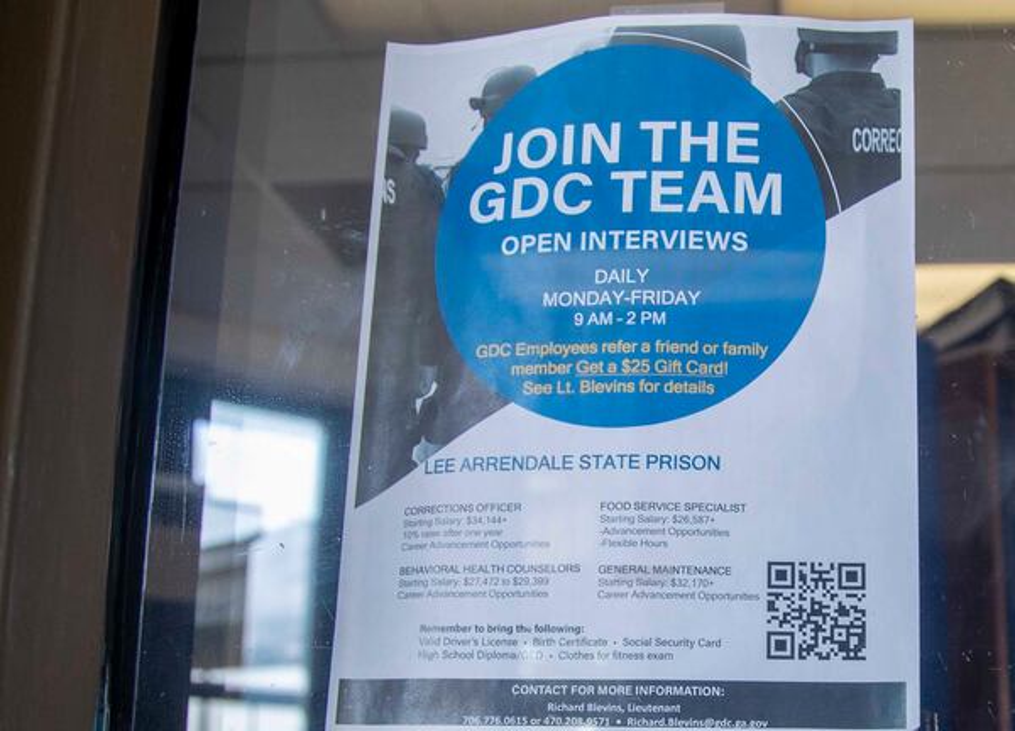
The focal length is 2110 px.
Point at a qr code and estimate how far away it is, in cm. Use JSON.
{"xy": [816, 611], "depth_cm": 79.7}
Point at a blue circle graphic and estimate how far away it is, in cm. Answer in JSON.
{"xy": [630, 239], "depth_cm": 83.8}
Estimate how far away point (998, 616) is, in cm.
80.6
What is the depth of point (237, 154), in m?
0.89
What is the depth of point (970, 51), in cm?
86.9
